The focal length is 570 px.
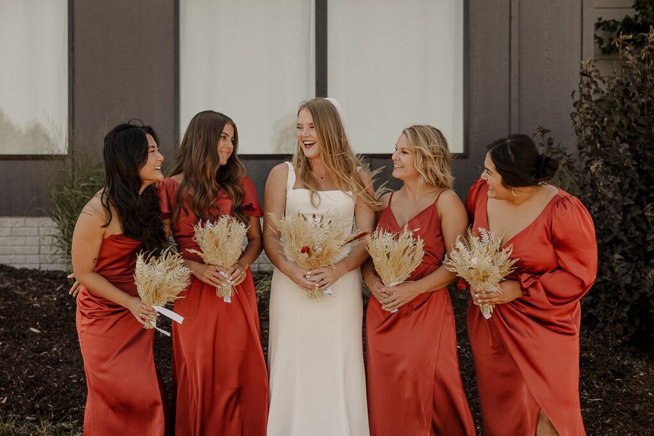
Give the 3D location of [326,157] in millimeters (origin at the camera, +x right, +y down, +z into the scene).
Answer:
(-2, -383, 3607)

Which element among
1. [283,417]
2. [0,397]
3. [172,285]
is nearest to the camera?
[172,285]

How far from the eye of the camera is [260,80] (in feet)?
24.6

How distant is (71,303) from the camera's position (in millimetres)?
6219

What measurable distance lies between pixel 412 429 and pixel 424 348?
485 mm

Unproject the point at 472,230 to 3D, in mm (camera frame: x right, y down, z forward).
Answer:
(858, 74, 3357)

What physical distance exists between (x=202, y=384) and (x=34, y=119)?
567cm

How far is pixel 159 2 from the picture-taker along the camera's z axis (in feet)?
23.5

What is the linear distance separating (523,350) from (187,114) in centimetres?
556

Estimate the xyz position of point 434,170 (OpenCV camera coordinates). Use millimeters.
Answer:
(656, -290, 3463)

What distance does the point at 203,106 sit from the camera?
745cm

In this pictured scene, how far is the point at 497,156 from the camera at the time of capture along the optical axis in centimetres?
313

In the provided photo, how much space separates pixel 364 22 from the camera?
24.2ft

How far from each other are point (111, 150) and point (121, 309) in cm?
90

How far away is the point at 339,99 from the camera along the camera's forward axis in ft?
24.6

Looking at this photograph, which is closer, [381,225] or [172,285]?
[172,285]

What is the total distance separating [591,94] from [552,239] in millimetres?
2431

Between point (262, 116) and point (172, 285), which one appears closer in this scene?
point (172, 285)

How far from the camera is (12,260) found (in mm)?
7207

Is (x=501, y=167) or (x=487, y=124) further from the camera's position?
(x=487, y=124)

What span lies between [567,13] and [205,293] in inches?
236

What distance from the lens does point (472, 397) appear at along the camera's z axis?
15.3ft

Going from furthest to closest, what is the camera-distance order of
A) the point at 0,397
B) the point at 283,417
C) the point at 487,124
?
the point at 487,124, the point at 0,397, the point at 283,417
